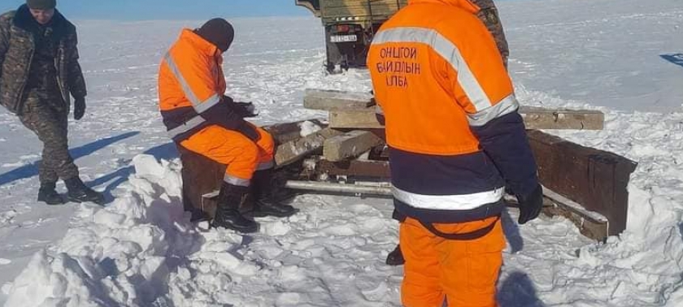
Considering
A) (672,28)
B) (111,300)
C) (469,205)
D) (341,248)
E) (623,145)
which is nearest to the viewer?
(469,205)

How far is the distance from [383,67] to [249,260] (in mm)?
1928

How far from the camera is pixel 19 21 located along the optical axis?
4.66m

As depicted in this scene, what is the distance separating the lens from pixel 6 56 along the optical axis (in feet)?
15.4

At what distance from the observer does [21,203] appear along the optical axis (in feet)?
16.9

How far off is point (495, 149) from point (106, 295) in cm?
203

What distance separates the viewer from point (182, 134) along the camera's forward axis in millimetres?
4189

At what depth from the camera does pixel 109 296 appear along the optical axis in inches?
119

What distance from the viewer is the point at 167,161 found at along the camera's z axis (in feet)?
15.7

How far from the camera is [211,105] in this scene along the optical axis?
159 inches

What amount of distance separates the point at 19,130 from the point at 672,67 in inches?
421

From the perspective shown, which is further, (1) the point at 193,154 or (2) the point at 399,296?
(1) the point at 193,154

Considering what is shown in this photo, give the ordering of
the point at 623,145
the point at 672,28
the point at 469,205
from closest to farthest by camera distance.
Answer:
the point at 469,205, the point at 623,145, the point at 672,28

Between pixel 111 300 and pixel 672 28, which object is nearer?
pixel 111 300

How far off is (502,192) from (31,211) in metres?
4.05

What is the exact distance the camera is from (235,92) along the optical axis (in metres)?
10.9

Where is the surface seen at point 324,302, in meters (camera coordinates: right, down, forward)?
(-0.09, 0.77, 3.19)

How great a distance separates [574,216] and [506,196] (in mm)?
454

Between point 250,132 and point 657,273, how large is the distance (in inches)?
106

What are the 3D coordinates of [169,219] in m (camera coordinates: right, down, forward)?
(-1.13, 0.44, 4.17)

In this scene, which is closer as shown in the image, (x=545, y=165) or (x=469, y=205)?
(x=469, y=205)

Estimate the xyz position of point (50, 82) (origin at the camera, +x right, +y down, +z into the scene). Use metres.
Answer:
(-2.26, -0.56, 4.93)

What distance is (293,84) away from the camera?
38.6 ft
